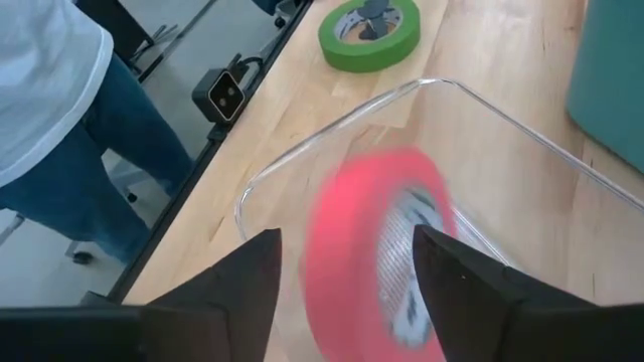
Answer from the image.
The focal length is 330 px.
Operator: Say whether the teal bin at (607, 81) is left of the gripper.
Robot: Nope
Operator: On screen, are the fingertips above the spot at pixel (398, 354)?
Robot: Yep
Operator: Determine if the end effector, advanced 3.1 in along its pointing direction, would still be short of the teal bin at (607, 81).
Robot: Yep
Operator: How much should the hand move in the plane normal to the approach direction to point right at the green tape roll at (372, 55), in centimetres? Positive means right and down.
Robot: +4.8, -6.1
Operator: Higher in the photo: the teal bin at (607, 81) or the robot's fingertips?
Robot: The teal bin at (607, 81)
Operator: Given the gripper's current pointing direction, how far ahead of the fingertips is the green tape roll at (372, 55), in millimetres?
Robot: 287
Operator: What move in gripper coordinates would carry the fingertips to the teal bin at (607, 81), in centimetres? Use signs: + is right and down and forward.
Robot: +17.8, -4.4, +12.6
